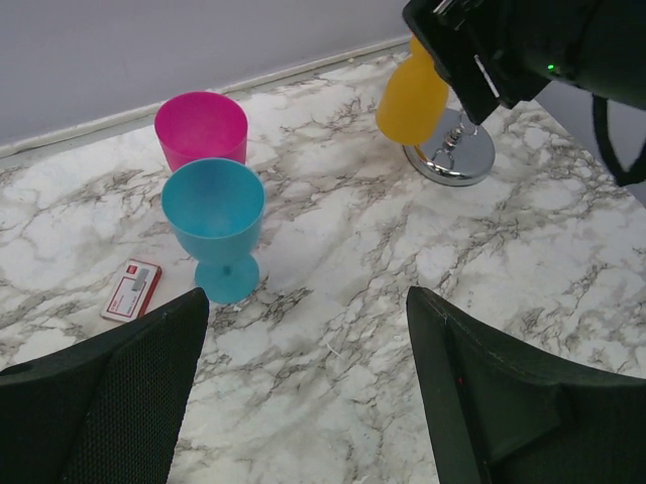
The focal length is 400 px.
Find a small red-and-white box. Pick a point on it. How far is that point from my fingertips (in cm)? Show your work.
Where the fingertips would meet: pixel (307, 296), depth ≈ 14.9 cm
Small red-and-white box: pixel (131, 294), depth ≈ 43.0 cm
Forward = object depth - fingertip depth = 43.0 - 14.9 = 28.1 cm
Right of the fingertips ≈ -20.6 cm
Down from the fingertips ≈ 3.4 cm
Total distance = sqrt(forward^2 + right^2 + down^2) = sqrt(28.1^2 + (-20.6)^2 + 3.4^2) = 35.0 cm
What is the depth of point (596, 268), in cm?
56.2
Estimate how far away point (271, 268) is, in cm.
48.5
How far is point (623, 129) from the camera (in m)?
0.653
